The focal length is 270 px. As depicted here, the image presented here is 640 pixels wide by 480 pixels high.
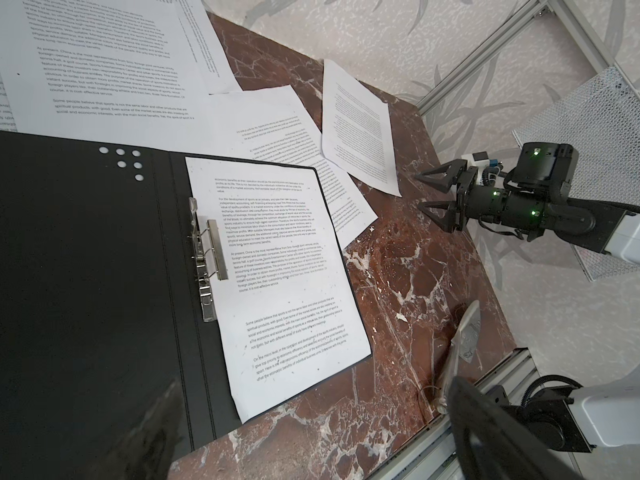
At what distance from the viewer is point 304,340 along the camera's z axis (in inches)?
13.67

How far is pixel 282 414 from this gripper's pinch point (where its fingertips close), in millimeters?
250

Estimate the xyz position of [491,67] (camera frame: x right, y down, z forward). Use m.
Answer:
(0.475, -0.446, 0.754)

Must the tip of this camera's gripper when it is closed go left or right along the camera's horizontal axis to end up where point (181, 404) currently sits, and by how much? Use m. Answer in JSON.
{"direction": "left", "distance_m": 0.046}

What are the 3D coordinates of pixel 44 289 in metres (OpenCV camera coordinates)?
(-0.233, 0.039, 0.222)

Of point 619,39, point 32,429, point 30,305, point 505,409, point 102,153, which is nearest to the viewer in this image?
point 32,429

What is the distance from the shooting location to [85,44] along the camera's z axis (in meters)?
0.314

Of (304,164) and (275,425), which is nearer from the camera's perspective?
(275,425)

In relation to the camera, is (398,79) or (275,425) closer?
(275,425)

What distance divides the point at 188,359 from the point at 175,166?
0.210 meters

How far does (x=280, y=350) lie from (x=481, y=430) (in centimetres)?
27.5

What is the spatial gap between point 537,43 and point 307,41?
0.573 meters

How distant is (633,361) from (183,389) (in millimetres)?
849

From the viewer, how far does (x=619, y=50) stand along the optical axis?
0.575 meters

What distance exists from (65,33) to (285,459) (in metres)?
0.515

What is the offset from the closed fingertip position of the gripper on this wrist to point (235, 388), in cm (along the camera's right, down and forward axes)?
(-8.7, 9.5, 18.6)

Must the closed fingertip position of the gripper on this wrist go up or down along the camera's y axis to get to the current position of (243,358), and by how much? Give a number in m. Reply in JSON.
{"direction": "down", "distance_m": 0.072}

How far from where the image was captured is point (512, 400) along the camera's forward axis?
581mm

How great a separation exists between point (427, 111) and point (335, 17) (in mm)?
451

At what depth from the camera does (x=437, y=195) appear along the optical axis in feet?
2.378

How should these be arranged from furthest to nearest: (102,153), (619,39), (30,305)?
(619,39) > (102,153) > (30,305)

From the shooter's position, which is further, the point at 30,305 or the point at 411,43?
the point at 411,43

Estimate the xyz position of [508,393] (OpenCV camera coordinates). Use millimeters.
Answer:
(398, 304, 579)

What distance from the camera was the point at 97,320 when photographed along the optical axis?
23.5 centimetres

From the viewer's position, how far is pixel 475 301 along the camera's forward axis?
23.55 inches

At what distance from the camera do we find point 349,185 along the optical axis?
519 mm

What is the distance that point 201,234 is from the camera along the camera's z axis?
12.18 inches
